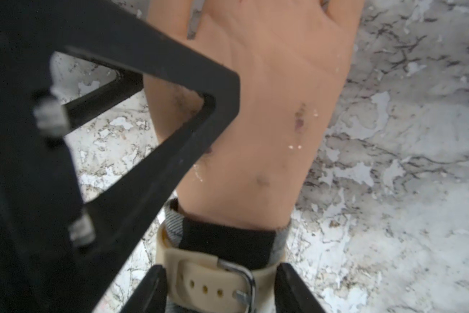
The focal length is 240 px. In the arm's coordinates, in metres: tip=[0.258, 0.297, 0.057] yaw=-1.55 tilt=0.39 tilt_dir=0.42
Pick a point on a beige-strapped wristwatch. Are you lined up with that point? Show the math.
Beige-strapped wristwatch: pixel (206, 289)
Where the gripper would land: (216, 280)
Error right in the image ≈ -0.003 m
Error up in the image ≈ 0.000 m
Image right, in the arm's axes = (cos(yaw), sin(yaw)) = (cos(-1.55), sin(-1.55)) = (0.021, -1.000)
Image up, in the arm's axes = (-sin(yaw), cos(yaw)) = (1.000, 0.021)
Move = error right × image right + error up × image up = -0.003 × (0.021, -1.000) + 0.000 × (1.000, 0.021) = (0.000, 0.003) m
New position = tip + move = (0.258, 0.297) + (0.000, 0.003) = (0.258, 0.300) m
Distance to move = √(0.000² + 0.003²) = 0.003 m
Lined up (within 0.02 m)? 0.003 < 0.02, so yes
